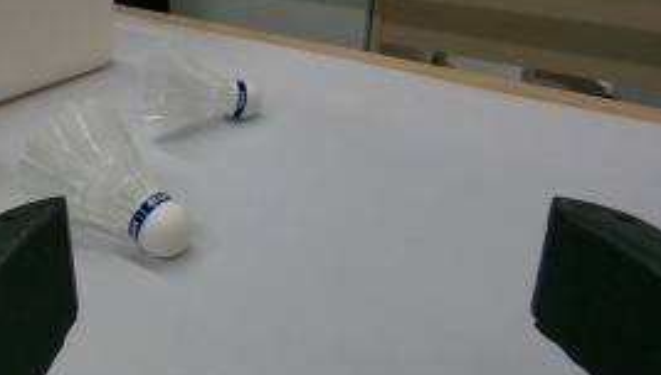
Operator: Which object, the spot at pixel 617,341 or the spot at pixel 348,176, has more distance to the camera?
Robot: the spot at pixel 348,176
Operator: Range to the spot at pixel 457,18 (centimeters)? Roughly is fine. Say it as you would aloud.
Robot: one hundred forty-eight centimetres
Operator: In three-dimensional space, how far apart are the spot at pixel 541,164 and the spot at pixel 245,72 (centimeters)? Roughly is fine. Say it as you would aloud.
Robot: twenty-four centimetres
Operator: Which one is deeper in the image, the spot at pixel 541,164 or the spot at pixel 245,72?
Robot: the spot at pixel 245,72
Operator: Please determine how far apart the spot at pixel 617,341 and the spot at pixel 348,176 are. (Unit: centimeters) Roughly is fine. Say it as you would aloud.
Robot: twenty-three centimetres
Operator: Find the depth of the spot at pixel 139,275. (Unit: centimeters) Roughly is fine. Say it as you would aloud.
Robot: twenty-three centimetres
